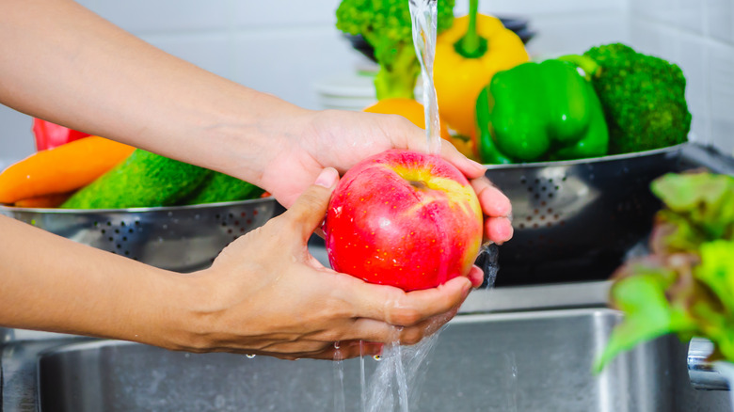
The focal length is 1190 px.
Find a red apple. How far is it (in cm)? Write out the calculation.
Position in the image: (403, 221)
Endpoints: (326, 221), (482, 223)
Size in pixels = √((482 − 326)² + (223 − 221)²) = 156 px
Real size ≈ 9.2 cm
Depth = focal length × real size / size in pixels = 1190 × 9.2 / 156 = 70.2 cm
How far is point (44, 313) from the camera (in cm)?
66.5
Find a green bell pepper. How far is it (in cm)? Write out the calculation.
Position in the image: (540, 115)
Endpoints: (476, 117), (603, 113)
Size in pixels = √((603 − 476)² + (117 − 113)²) = 127 px
Real size ≈ 9.3 cm
Depth = focal length × real size / size in pixels = 1190 × 9.3 / 127 = 87.1 cm
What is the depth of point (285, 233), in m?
0.691
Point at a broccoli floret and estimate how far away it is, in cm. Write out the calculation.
Position in the image: (640, 99)
Endpoints: (606, 44), (669, 145)
Size in pixels = √((669 − 606)² + (145 − 44)²) = 119 px
Real size ≈ 8.8 cm
Depth = focal length × real size / size in pixels = 1190 × 8.8 / 119 = 88.0 cm
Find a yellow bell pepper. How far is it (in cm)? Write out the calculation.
Position in the image: (471, 64)
Endpoints: (446, 121), (492, 17)
Size in pixels = √((492 − 446)² + (121 − 17)²) = 114 px
Real size ≈ 9.2 cm
Depth = focal length × real size / size in pixels = 1190 × 9.2 / 114 = 96.0 cm
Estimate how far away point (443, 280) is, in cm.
70.2
